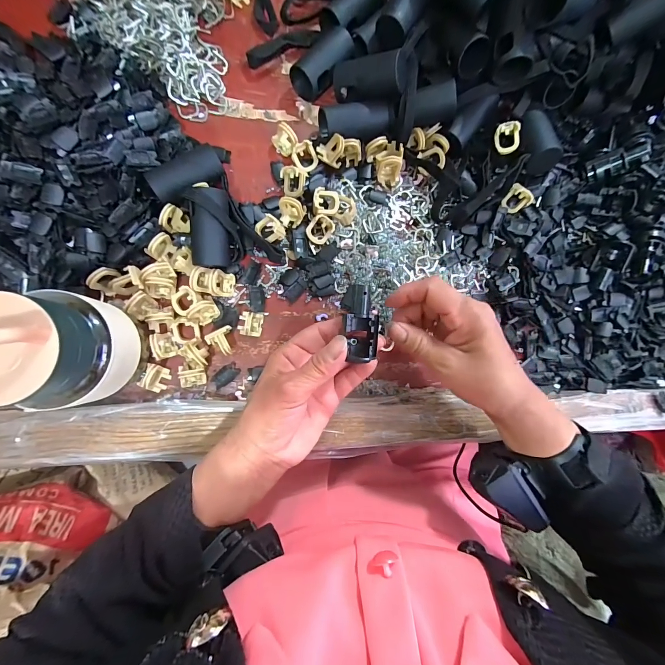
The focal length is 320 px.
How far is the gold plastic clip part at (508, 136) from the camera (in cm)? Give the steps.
Opposite edges: (507, 121), (507, 155)
Real span ~ 3.3 cm
Span in pixels = 155 - 121 = 34 px
Depth = focal length * real span / span in pixels = 320 * 3.3 / 34 = 31.1 cm
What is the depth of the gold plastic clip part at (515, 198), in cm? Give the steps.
Opposite edges: (527, 188), (508, 214)
Real span ~ 3.1 cm
Span in pixels = sqrt((527 - 508)**2 + (214 - 188)**2) = 32 px
Depth = focal length * real span / span in pixels = 320 * 3.1 / 32 = 31.0 cm
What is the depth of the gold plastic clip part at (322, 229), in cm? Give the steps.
Opposite edges: (328, 216), (311, 243)
Real span ~ 2.9 cm
Span in pixels = sqrt((328 - 311)**2 + (243 - 216)**2) = 32 px
Depth = focal length * real span / span in pixels = 320 * 2.9 / 32 = 29.0 cm
